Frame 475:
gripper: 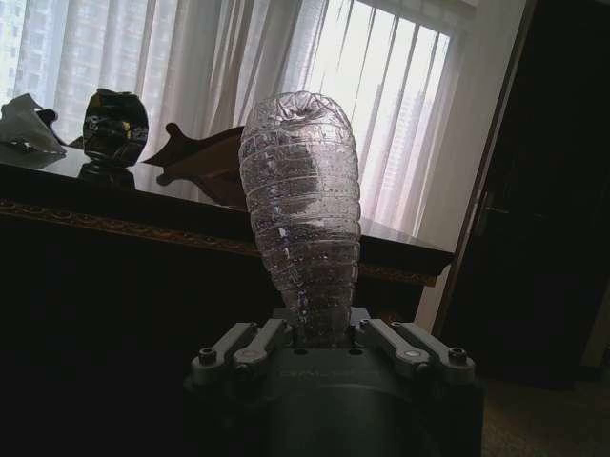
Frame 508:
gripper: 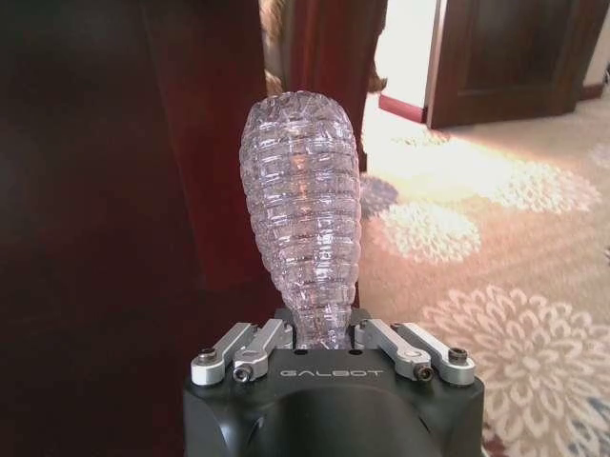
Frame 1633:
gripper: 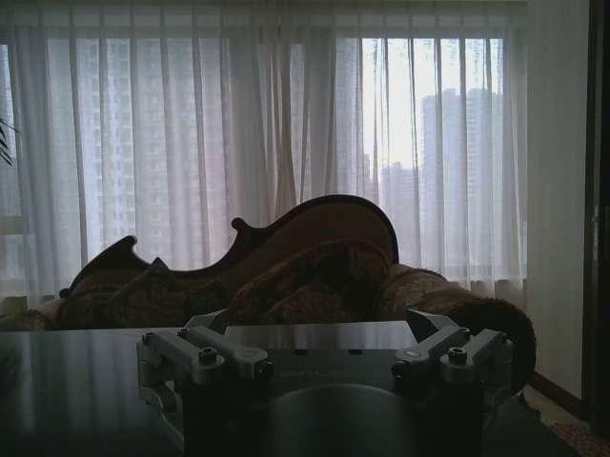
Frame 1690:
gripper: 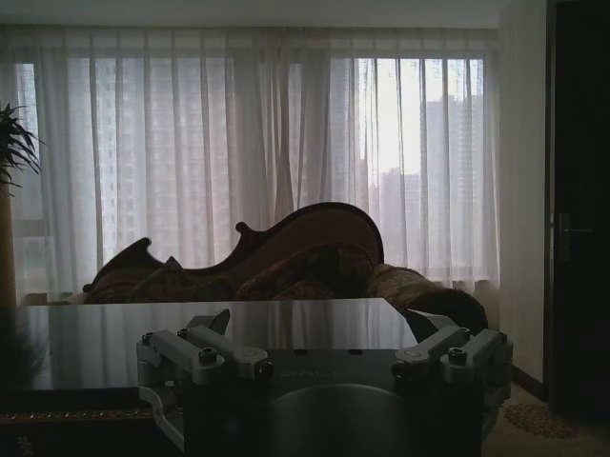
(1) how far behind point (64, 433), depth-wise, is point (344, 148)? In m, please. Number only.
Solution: 2.27
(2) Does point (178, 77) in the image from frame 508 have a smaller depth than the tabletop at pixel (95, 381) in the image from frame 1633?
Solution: No
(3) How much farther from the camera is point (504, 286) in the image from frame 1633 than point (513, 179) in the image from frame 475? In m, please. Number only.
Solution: 0.77
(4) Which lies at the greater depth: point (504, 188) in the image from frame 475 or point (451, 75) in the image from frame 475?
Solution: point (451, 75) in the image from frame 475
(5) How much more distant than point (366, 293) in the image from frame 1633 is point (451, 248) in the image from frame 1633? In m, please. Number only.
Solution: 0.93
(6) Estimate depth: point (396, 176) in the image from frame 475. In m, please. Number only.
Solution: 2.35
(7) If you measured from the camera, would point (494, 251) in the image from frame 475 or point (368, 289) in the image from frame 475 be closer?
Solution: point (368, 289) in the image from frame 475
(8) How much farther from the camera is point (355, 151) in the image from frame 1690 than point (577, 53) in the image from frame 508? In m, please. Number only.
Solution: 0.90
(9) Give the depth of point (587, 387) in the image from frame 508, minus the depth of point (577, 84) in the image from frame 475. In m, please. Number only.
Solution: -1.05
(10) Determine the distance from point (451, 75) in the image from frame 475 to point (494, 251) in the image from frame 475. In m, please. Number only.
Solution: 1.13
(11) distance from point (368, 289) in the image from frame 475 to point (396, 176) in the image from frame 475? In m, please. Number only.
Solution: 2.06
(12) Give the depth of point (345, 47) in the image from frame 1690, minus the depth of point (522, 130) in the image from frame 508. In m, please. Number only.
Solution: 0.89
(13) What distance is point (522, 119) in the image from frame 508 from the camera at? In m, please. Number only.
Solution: 1.94
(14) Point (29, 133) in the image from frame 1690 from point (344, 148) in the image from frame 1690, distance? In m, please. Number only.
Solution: 1.97
